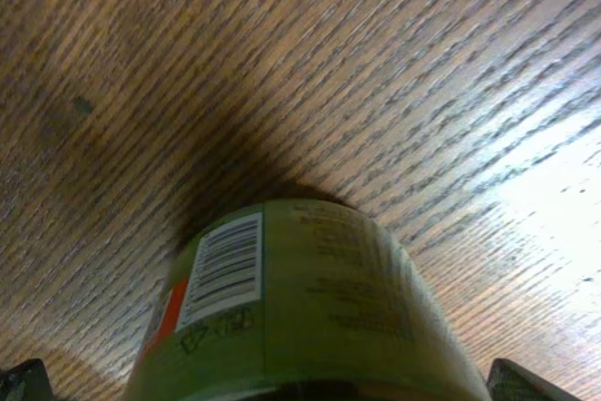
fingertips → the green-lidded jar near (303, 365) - 0.04 metres.
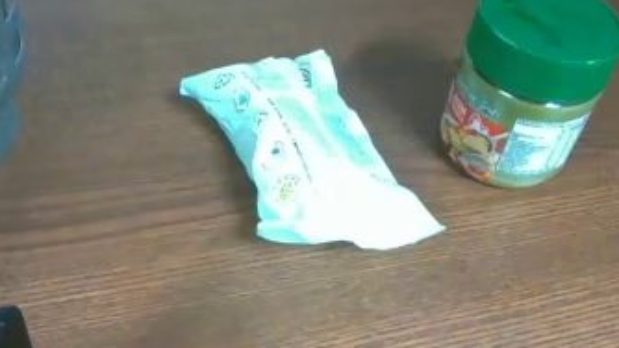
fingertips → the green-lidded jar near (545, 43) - 0.19 metres.
